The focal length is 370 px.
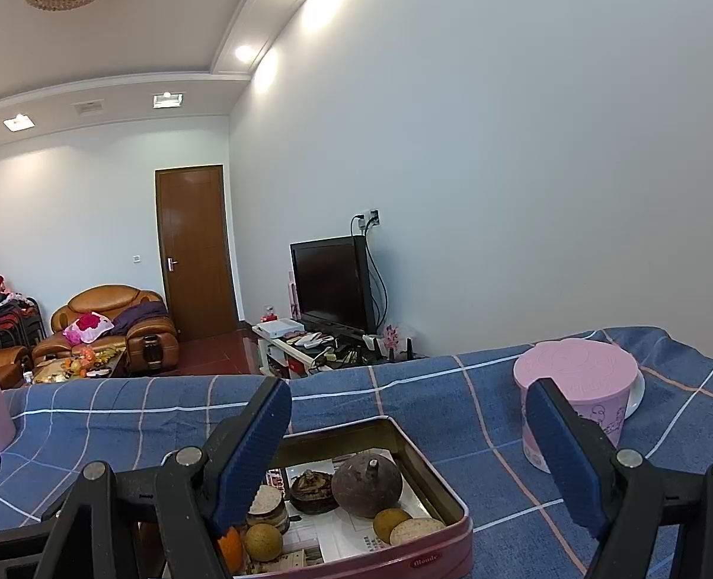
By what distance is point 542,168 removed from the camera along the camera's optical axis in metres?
0.937

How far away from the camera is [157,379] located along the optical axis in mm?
389

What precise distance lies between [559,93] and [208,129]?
14.502ft

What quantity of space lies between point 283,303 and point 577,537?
2.939 metres

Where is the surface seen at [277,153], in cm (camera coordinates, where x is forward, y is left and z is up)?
(276.0, 66.5, 108.9)

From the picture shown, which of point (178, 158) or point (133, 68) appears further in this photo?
point (178, 158)

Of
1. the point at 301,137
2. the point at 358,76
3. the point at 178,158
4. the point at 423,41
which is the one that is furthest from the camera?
the point at 178,158

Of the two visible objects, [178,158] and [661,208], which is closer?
[661,208]

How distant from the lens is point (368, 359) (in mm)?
1507

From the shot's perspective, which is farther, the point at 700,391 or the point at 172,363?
the point at 172,363

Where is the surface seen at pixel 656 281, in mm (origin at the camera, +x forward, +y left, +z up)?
(684, -746, 17)

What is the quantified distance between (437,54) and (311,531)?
59.65 inches

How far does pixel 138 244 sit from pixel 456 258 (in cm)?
385.6

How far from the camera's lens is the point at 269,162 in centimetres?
292.4

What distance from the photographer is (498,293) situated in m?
1.161

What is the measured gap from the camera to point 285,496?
0.868ft

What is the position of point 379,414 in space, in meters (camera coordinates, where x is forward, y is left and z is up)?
(0.332, -0.020, -0.119)

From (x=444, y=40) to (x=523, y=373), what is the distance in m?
1.388

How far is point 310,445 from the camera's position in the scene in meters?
0.291

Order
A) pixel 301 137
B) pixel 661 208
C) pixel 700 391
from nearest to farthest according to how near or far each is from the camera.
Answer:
pixel 700 391, pixel 661 208, pixel 301 137

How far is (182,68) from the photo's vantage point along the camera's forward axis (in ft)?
9.662

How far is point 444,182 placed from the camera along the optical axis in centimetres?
130.2

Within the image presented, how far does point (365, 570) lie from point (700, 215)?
0.947 metres
